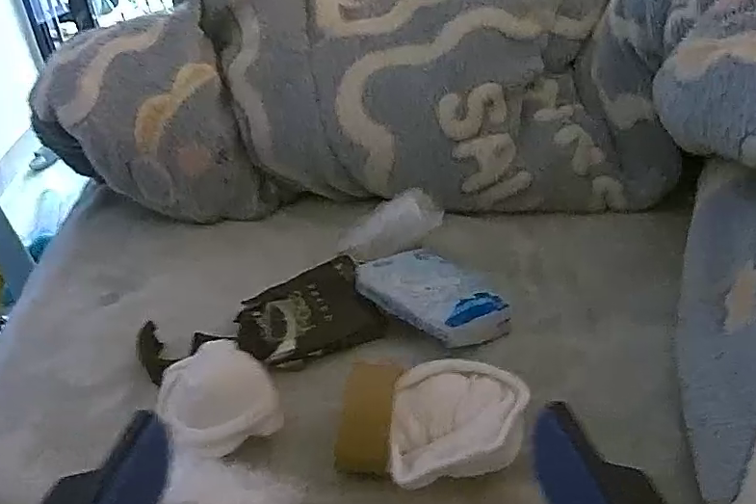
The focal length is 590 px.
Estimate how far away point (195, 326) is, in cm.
34.9
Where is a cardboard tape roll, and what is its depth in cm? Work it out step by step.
Pixel: (367, 420)
Edges: (358, 475), (377, 361)
Size in the image = √((377 − 358)² + (475 − 361)²) = 116 px
Real size ≈ 4.8 cm
Distance = focal length × real size / size in the image = 590 × 4.8 / 116 = 24.4 cm
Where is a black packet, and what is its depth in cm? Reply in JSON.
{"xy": [312, 324], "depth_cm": 31.3}
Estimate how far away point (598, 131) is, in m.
0.39
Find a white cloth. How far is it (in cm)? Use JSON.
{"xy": [457, 425], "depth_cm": 22.4}
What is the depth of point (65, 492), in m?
0.08
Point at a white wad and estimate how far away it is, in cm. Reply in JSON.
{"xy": [221, 394], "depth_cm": 24.8}
